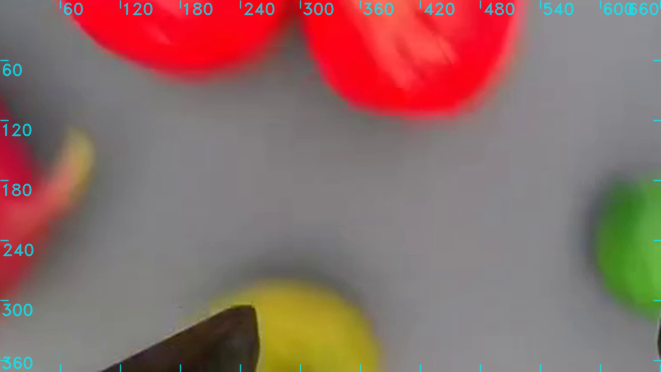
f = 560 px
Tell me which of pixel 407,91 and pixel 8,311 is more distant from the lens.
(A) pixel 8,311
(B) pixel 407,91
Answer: (A)
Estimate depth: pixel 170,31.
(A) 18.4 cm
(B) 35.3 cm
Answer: (A)
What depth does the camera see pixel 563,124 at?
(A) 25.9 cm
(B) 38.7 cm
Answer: (A)
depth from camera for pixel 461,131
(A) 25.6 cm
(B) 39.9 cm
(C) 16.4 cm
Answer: (A)
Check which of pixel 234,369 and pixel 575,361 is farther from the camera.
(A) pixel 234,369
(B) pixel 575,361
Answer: (B)
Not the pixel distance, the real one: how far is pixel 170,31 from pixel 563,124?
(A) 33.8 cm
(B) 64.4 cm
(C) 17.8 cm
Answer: (C)
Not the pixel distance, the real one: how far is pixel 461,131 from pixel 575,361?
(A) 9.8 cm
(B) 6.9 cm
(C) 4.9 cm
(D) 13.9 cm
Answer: (D)
